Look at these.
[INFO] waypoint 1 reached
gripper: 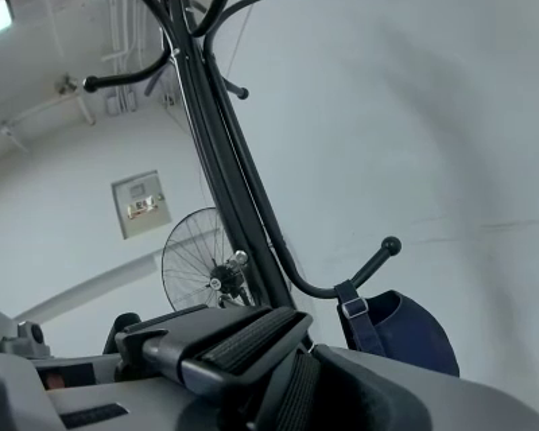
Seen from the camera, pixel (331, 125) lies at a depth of 602mm.
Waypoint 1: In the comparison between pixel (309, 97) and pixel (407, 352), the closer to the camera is pixel (407, 352).
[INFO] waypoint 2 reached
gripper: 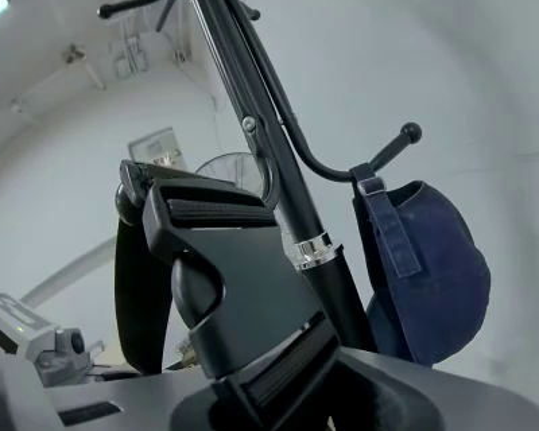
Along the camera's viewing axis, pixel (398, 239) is 139mm out.
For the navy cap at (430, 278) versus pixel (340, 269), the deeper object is pixel (340, 269).
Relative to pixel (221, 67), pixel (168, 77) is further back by 1875mm.
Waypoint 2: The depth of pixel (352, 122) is 592mm.
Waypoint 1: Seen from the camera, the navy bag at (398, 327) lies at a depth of 144mm.
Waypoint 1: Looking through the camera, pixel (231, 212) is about 187mm away.
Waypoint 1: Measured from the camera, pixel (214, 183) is 197mm away.
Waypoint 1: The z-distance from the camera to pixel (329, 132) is 614mm.
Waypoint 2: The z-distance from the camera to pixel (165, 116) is 2018mm.
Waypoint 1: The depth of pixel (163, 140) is 2165mm.
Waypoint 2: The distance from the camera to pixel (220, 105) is 1920mm.
